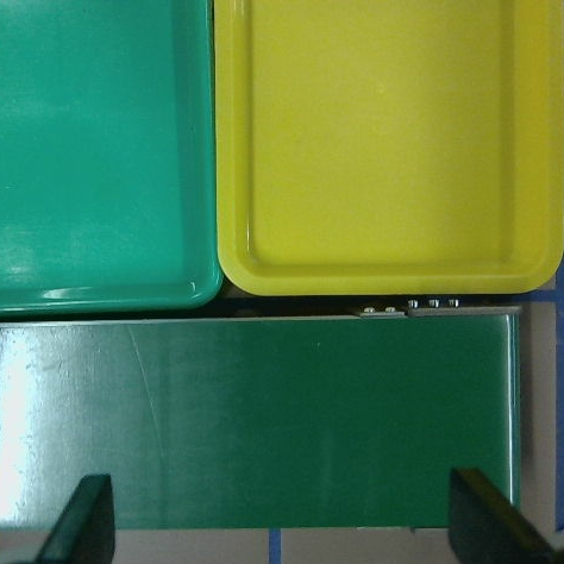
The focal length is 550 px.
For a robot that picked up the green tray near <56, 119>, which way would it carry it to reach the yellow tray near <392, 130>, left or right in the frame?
right
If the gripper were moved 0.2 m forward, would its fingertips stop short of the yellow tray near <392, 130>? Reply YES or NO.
YES
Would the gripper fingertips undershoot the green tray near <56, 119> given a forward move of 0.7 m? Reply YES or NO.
NO
